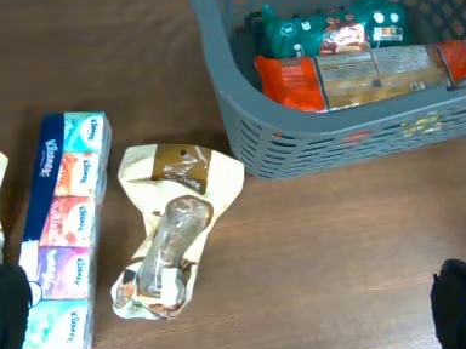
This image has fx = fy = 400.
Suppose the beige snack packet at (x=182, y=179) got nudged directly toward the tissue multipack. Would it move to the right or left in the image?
left
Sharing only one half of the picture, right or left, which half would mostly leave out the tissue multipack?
right
